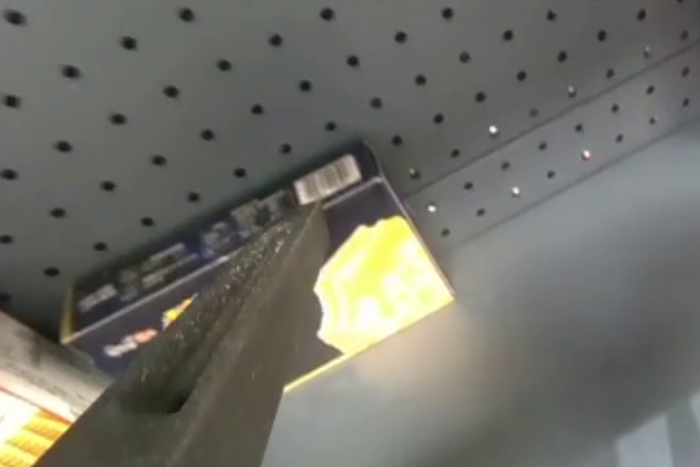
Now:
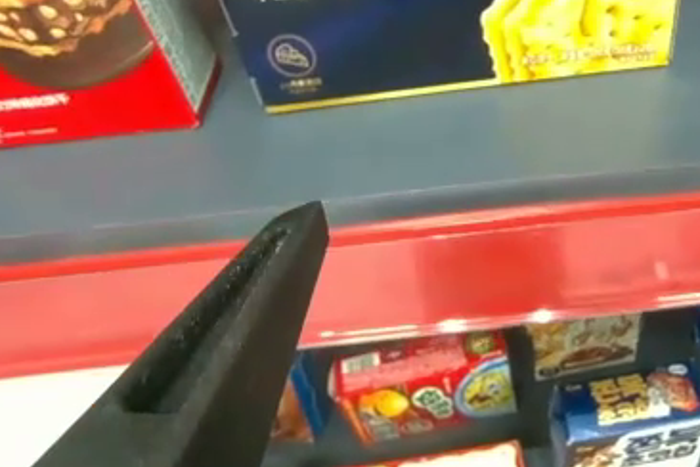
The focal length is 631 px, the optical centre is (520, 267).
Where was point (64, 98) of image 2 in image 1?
out of view
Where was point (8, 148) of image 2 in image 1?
out of view
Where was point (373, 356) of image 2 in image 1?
out of view
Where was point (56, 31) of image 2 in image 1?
out of view
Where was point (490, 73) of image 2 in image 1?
out of view
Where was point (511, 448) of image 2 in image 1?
out of view
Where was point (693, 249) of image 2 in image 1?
out of view
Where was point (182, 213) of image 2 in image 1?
out of view
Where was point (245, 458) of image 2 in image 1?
on the gripper
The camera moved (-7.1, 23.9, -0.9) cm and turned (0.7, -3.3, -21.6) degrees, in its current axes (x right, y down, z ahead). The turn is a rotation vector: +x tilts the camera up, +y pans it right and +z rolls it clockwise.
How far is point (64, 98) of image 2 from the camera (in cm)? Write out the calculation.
Match in image 1: out of view, so can't triangulate
Depth: about 23.4 cm
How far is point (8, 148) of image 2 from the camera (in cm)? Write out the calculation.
Match in image 1: out of view, so can't triangulate
Depth: about 24.5 cm
